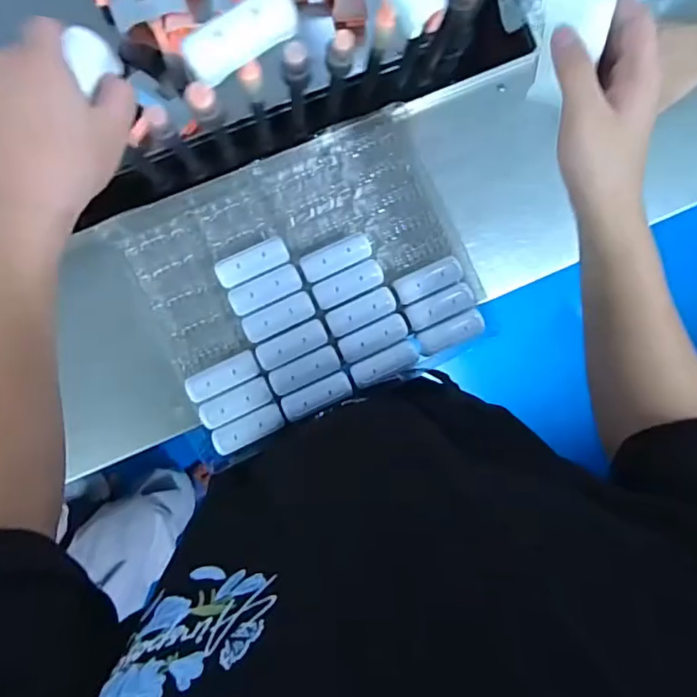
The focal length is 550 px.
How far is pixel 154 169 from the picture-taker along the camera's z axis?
1.800 feet

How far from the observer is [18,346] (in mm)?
313

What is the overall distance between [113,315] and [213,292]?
117 millimetres

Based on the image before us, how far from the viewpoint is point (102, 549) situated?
0.934 metres

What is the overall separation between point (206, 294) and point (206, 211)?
0.090 m

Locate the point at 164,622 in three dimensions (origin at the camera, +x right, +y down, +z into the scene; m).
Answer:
(-0.094, 0.140, 0.288)

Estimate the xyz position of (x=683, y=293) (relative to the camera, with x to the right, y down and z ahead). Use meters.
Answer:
(1.042, -0.171, 1.657)

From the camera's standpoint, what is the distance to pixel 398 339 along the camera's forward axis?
1.971 ft

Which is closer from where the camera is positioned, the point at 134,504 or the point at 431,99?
the point at 431,99

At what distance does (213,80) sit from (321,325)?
0.915 ft

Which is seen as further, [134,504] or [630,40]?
[134,504]

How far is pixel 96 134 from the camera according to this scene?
0.340m

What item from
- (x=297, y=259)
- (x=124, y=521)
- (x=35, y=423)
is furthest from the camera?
(x=124, y=521)

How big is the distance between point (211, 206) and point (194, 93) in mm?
188

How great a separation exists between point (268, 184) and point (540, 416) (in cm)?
42.7

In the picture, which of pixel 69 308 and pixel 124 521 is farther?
pixel 124 521

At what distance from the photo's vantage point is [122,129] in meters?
0.351

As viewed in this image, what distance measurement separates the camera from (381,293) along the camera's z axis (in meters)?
0.590

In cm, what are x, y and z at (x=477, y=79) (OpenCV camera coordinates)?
(14.6, -30.4, 60.8)

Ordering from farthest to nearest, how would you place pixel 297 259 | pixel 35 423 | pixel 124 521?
pixel 124 521, pixel 297 259, pixel 35 423

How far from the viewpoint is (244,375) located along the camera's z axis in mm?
585

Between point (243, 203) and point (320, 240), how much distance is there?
0.092m

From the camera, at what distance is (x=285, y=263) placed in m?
0.575
